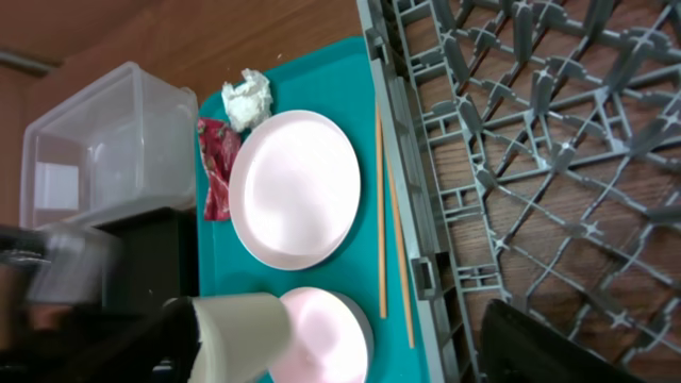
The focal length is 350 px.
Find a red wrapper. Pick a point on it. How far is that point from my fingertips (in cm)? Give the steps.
Where the fingertips would meet: at (336, 317), depth ≈ 9.5 cm
Red wrapper: at (217, 169), depth ≈ 44.6 cm
Forward = object depth - fingertip depth = 44.6 - 9.5 = 35.1 cm
Right of the fingertips ≈ -15.5 cm
Down from the fingertips ≈ -6.1 cm
Distance = √(forward² + right² + down²) = √(35.1² + (-15.5)² + (-6.1)²) = 38.9 cm
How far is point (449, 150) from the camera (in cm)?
33.6
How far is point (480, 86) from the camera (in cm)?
31.7
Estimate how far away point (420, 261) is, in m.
0.248
